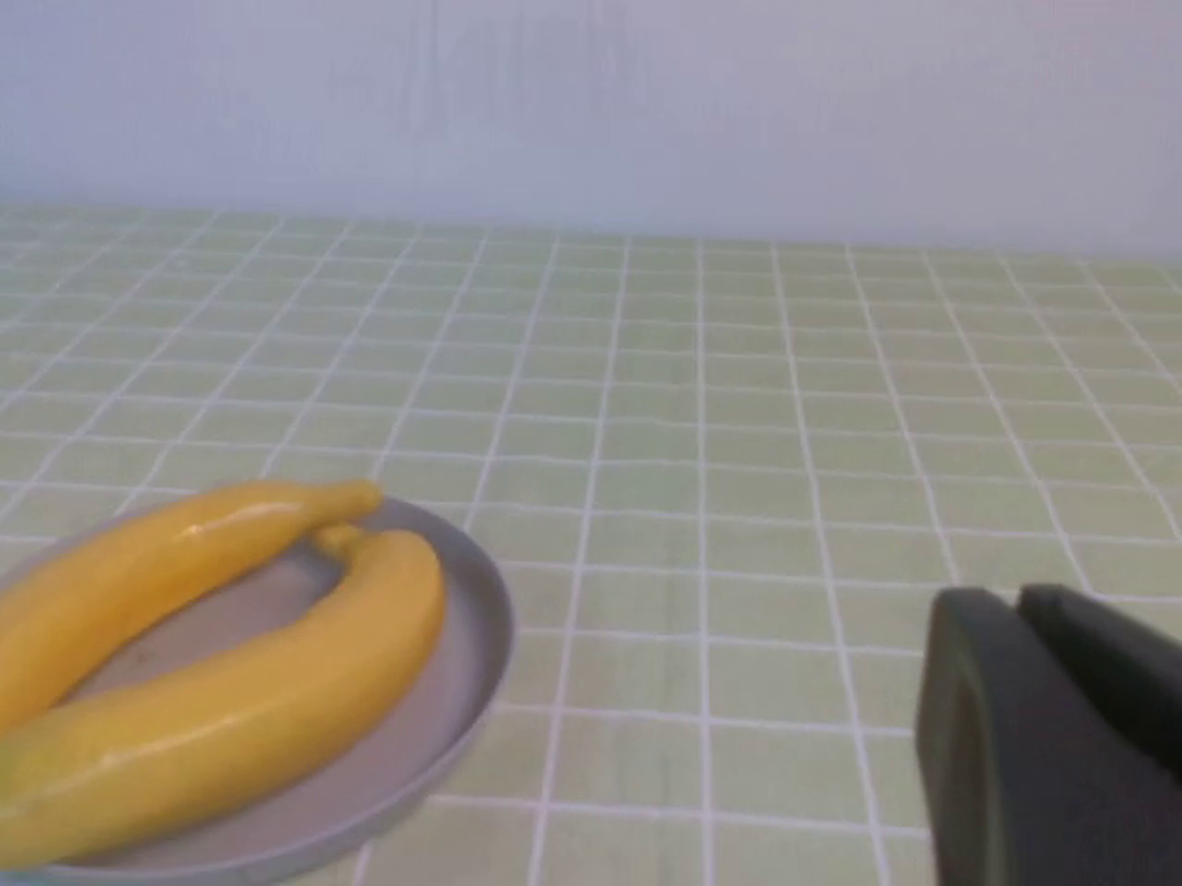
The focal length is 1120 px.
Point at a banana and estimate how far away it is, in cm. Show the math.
Pixel: (130, 576)
Edges: (133, 518), (186, 605)
Size in pixels = sqrt((186 - 133)^2 + (605 - 518)^2) = 102 px
Actual size: about 3.5 cm
Distance = focal length * actual size / size in pixels = 1120 * 3.5 / 102 = 38.4 cm
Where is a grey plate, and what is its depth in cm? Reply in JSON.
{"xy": [305, 826], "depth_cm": 31.8}
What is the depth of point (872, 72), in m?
0.70
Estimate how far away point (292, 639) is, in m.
0.34
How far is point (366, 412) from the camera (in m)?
0.55
